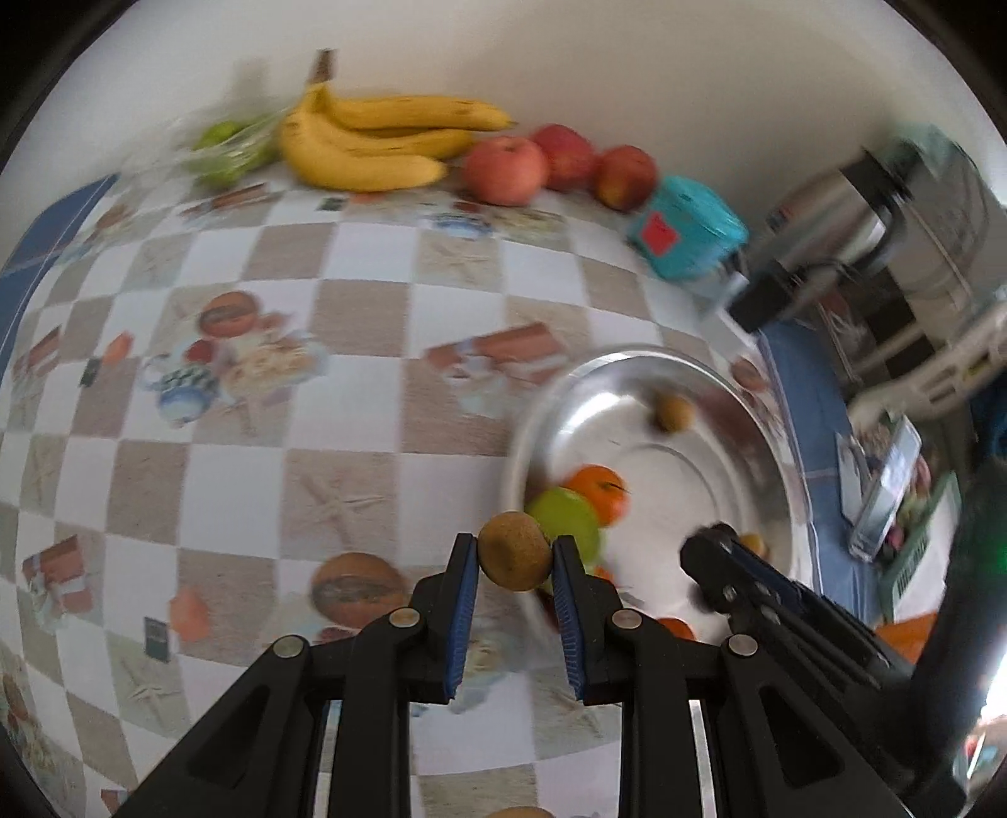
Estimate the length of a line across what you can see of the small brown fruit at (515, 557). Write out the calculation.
Actual span: about 2.6 cm
Opposite edges: (493, 516), (533, 589)
Span in the image = sqrt((533 - 493)^2 + (589 - 516)^2) = 83 px
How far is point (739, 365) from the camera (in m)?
0.326
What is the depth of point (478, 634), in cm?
18.5
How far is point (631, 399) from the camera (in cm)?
26.1
